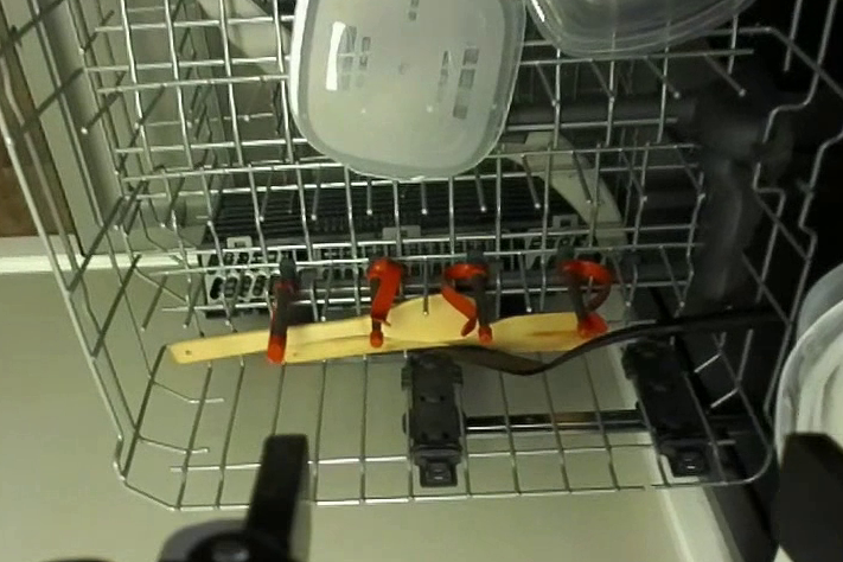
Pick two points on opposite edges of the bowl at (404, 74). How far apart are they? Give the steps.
Physical size ≈ 15.1 cm
Opposite edges: (289, 70), (517, 70)
Size in pixels = 517 − 289 = 228 px
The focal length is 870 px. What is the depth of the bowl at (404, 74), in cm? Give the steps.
Depth = focal length × physical size ÷ size in pixels = 870 × 15.1 ÷ 228 = 57.6 cm
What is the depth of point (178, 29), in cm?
68.3
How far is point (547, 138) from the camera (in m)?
0.728
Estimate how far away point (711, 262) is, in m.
0.735
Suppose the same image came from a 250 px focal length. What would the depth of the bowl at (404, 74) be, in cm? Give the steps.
Depth = focal length × physical size ÷ size in pixels = 250 × 15.1 ÷ 228 = 16.6 cm
